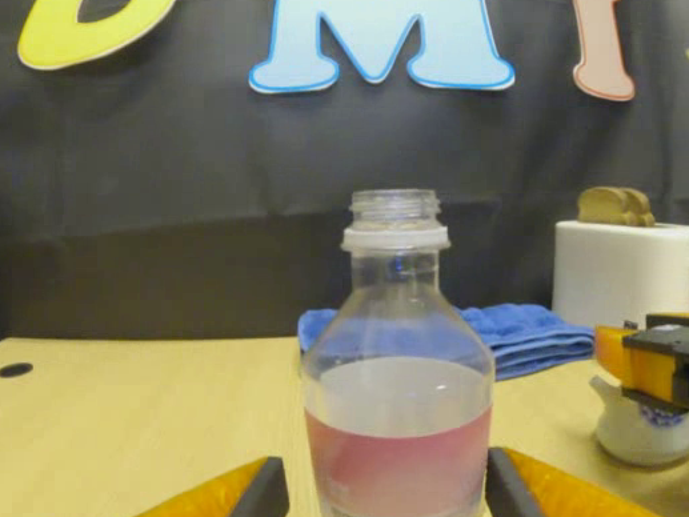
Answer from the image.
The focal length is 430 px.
the spot at pixel (505,175) observed depth = 538mm.
depth separation the bottle at (397,413) to the wooden counter at (108,413) = 235mm.
depth reading for the spot at pixel (103,417) = 333mm.
depth order the spot at pixel (536,472) vs the desk at (55,428) - farther = The desk at (55,428).
the spot at pixel (183,319) rearward offset from the spot at pixel (597,512) = 475mm.
the spot at pixel (619,208)/the spot at pixel (173,445) closer to camera = The spot at pixel (173,445).
